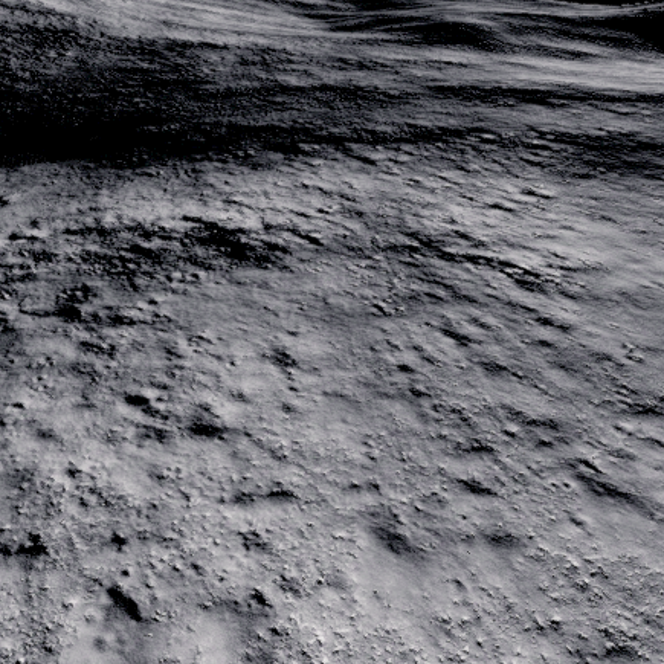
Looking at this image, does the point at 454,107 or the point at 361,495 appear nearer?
the point at 361,495

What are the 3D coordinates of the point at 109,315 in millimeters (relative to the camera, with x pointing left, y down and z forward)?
(7104, -555, 16709)

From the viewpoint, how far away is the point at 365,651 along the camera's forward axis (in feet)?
22.2

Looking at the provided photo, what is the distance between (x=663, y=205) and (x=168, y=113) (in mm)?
39513

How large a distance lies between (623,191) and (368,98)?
94.1 feet

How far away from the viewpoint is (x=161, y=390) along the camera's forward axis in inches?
500

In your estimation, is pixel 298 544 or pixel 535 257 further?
pixel 535 257

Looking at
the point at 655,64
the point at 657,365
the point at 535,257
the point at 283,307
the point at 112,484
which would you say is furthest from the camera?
the point at 655,64

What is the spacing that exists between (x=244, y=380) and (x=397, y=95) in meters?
42.6

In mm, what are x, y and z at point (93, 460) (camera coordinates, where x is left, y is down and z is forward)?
(4826, 2634, 10658)

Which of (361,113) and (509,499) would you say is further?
(361,113)

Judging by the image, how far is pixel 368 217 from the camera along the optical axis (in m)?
22.8

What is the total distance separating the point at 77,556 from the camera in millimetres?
8615

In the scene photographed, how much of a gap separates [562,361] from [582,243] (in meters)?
8.96

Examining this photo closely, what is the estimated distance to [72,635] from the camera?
7436mm

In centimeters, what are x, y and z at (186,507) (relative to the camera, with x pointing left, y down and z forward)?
(260, 321, 929)

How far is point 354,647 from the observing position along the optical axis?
682cm

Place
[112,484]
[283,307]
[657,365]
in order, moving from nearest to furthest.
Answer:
[112,484], [657,365], [283,307]

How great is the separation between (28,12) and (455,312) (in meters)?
93.8

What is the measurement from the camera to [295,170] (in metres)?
30.6

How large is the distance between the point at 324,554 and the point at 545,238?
16443 millimetres

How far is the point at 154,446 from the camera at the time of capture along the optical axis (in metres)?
10.9

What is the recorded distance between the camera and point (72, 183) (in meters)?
33.2
